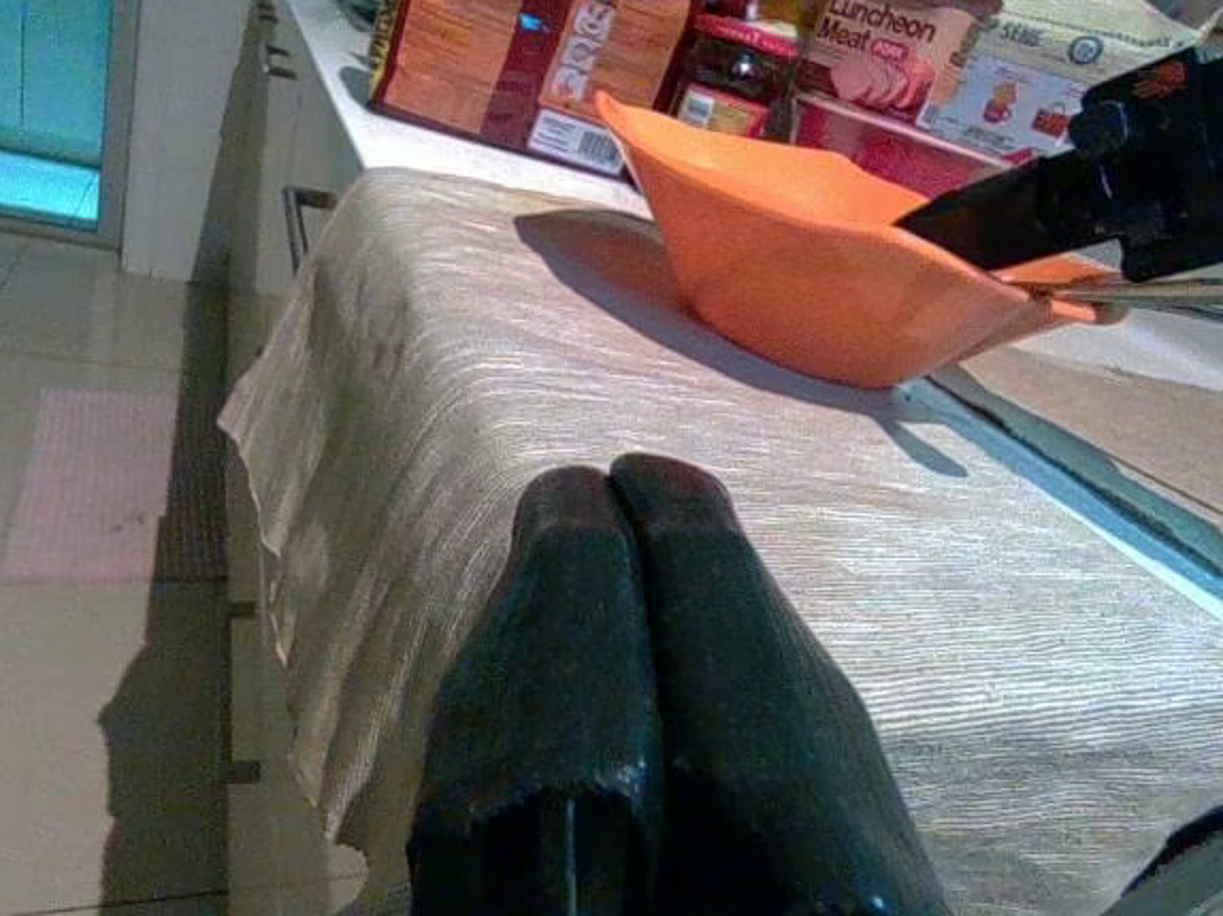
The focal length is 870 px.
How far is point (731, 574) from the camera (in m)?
0.07
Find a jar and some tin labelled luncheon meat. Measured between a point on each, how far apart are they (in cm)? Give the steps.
Jar: at (738, 64), depth ≈ 48.3 cm
Tin labelled luncheon meat: at (898, 28), depth ≈ 48.6 cm
Gap across the image ≈ 9.4 cm
Depth gap = 48.6 - 48.3 = 0.3 cm
Distance = √(gap across the image² + depth gap²) = √(9.4² + 0.3²) = 9.4 cm
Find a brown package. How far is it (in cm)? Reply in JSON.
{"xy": [501, 37], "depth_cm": 48.5}
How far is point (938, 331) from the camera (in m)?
0.26
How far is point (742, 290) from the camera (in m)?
0.28
